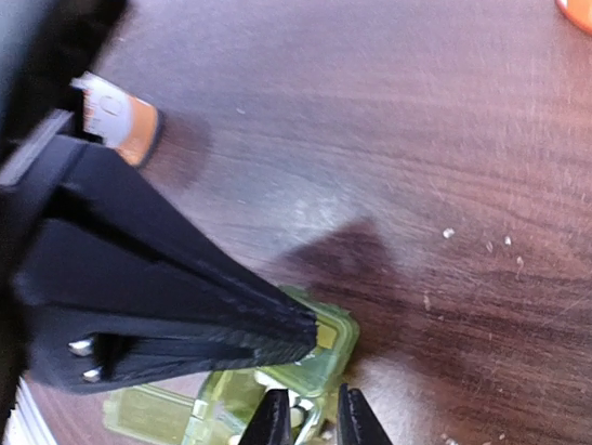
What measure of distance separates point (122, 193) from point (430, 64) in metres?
0.13

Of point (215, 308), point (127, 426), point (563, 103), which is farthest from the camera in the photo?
point (127, 426)

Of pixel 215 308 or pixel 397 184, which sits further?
pixel 397 184

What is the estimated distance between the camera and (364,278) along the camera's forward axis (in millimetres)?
136

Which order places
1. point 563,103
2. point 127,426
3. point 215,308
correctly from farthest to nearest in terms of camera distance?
point 127,426
point 563,103
point 215,308

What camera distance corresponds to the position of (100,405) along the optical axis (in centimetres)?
21.7

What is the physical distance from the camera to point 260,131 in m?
0.18

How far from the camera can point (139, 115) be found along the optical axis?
0.738 ft

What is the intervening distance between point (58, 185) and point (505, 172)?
0.14m

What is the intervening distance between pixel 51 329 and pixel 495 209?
13.2cm

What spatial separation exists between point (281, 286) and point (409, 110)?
0.298 feet

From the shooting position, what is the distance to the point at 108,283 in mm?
67

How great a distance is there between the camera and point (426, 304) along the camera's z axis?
4.75 inches

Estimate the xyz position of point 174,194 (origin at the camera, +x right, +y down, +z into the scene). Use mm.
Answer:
(-73, -17, 213)

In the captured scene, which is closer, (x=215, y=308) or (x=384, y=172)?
(x=215, y=308)

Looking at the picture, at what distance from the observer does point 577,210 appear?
9.7 cm

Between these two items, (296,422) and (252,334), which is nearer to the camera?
(252,334)

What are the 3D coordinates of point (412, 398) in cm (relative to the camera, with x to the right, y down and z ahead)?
(4.1, 6.3, 11.5)

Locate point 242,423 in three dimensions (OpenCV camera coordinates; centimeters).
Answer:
(-2.1, 7.9, 12.9)

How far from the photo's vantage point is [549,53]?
11.0 centimetres

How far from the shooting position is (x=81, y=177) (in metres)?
0.07

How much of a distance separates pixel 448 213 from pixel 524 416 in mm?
76

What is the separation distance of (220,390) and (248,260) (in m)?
0.06
